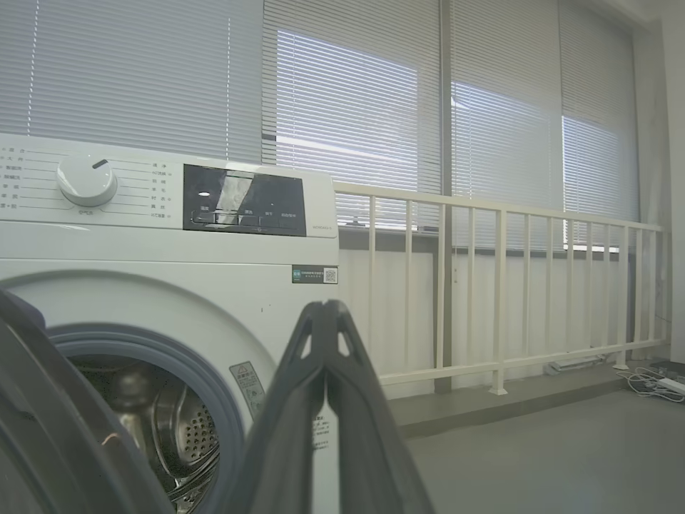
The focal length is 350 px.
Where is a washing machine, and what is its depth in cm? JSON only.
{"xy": [158, 252], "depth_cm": 37.7}
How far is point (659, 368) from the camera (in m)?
1.791
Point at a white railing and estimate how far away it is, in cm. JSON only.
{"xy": [649, 334], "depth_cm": 199.6}
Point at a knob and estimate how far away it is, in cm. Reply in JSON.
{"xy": [88, 183], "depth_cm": 34.7}
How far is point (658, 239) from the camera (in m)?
2.046
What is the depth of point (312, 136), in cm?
138.1
